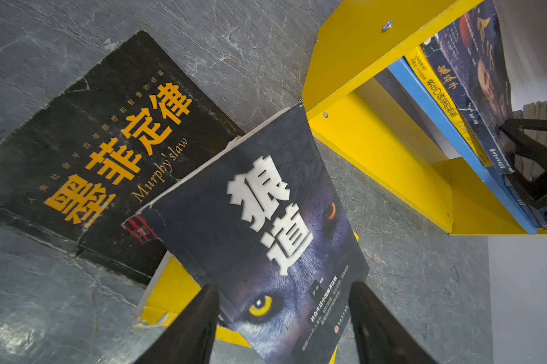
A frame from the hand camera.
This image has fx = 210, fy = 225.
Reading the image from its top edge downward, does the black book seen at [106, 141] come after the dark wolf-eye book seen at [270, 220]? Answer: no
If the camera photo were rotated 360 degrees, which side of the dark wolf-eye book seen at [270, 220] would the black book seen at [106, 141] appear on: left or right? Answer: left
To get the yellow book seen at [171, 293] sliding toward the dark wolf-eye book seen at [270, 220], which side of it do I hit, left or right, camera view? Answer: left
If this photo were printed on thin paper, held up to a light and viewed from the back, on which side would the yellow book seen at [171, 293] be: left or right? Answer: right
